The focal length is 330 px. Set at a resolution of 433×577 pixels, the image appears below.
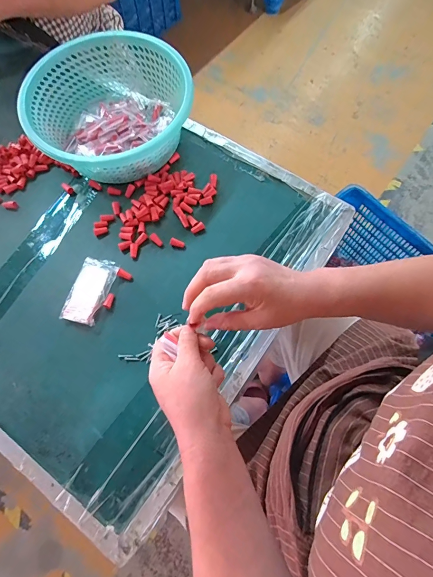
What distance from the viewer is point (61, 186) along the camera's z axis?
1.939 feet

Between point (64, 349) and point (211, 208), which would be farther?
point (211, 208)

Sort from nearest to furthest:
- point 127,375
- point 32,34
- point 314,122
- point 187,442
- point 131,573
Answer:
point 187,442, point 127,375, point 32,34, point 131,573, point 314,122

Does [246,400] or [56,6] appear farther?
[246,400]

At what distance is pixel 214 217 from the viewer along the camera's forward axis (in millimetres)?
562

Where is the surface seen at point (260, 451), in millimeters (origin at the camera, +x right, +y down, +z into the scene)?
(59, 220, 447)

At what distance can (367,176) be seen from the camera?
1.537 m

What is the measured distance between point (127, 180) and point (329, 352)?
1.479 ft

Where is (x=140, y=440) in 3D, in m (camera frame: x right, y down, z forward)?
(-0.101, 0.202, 0.442)

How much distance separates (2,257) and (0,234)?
4.7 cm

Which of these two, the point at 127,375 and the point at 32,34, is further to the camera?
the point at 32,34

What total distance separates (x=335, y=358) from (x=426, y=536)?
38.7 cm

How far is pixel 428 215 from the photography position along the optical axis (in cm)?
144.2

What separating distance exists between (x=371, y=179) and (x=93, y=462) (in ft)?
5.205

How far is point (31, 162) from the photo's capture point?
59.9 cm

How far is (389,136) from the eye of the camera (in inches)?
63.89

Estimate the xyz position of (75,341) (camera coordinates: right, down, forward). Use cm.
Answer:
(-20.9, 7.9, 49.3)

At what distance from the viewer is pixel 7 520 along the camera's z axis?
1.044m

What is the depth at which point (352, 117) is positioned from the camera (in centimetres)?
162.6

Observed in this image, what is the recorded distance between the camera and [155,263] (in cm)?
53.9

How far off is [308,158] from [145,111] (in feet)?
3.817

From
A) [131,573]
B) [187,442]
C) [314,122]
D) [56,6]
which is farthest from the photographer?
[314,122]

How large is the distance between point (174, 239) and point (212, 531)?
391mm
